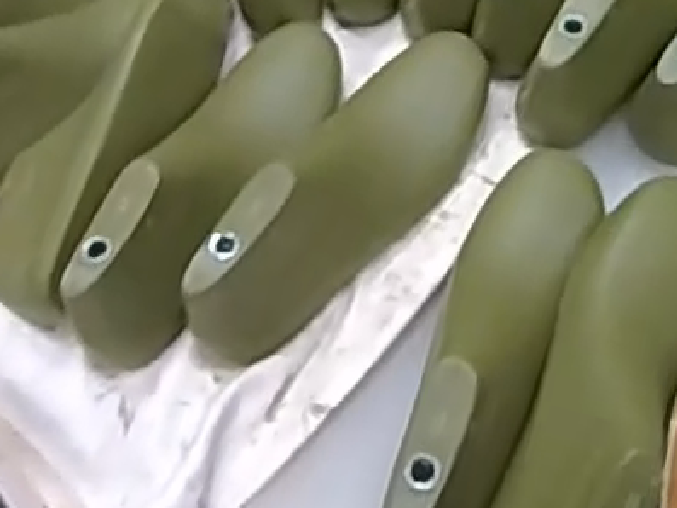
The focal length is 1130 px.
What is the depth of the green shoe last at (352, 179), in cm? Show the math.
Edges: (191, 333), (487, 61)
Physical size ~ 23.7 cm
Apparent size = sqrt((487 - 191)**2 + (333 - 61)**2) = 402 px
Depth = focal length * physical size / apparent size = 1130 * 23.7 / 402 = 66.6 cm
